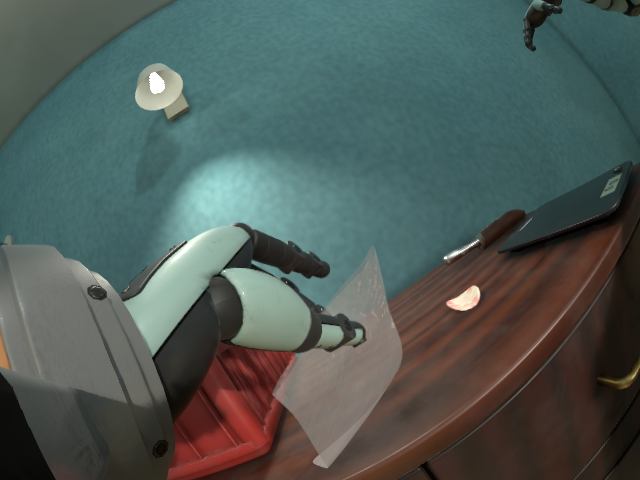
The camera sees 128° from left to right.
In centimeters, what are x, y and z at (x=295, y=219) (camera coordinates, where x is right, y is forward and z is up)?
(-6.4, 74.3, 5.3)

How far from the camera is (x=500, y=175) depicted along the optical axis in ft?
2.531

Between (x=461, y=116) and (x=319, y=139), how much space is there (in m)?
0.485

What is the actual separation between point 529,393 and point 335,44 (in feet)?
3.538

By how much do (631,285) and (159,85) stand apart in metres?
0.993

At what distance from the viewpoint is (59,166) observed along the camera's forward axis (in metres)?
0.781

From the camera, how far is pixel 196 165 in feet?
2.528

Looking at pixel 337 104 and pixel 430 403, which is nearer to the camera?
pixel 430 403

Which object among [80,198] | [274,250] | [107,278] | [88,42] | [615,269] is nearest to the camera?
[274,250]

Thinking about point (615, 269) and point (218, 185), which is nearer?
point (615, 269)

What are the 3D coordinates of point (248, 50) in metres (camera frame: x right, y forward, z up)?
(-0.257, 0.851, 0.681)

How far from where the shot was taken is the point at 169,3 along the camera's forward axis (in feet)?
3.038

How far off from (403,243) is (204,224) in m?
0.539

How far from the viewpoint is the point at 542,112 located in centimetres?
82.6

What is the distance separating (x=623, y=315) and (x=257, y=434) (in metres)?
0.382

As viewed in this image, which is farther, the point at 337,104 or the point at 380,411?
the point at 337,104

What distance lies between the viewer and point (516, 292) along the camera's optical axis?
249 mm

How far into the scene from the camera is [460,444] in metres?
0.146

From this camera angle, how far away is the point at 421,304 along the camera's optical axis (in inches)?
18.39

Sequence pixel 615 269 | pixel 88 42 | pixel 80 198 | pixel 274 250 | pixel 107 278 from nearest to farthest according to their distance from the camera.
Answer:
1. pixel 274 250
2. pixel 615 269
3. pixel 107 278
4. pixel 80 198
5. pixel 88 42

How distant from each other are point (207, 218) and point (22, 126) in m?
1.383

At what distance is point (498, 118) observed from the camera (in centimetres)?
81.0

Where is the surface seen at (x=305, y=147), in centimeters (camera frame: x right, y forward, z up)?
(-4.1, 77.9, 26.1)
